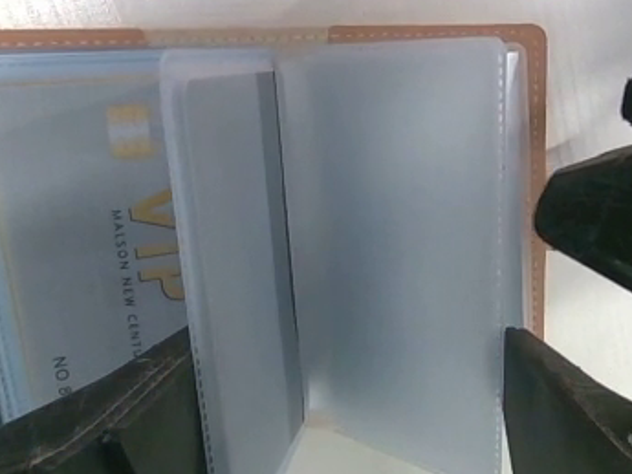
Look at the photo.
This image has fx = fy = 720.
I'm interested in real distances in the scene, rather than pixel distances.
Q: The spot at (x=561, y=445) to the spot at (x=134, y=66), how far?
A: Around 12.3 centimetres.
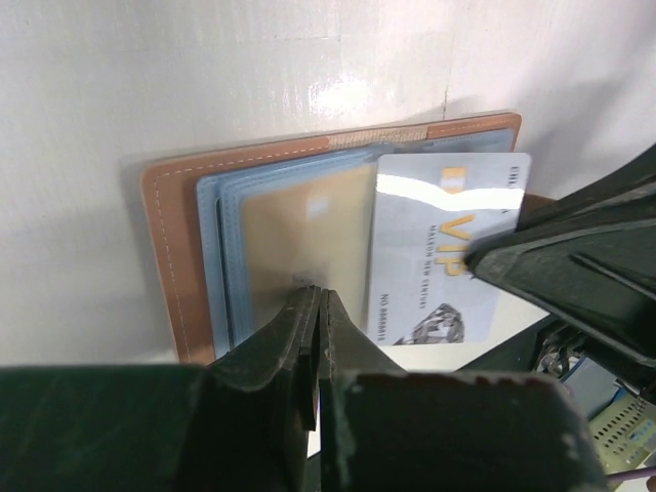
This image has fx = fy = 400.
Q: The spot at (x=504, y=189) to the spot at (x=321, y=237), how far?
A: Around 7.0 centimetres.
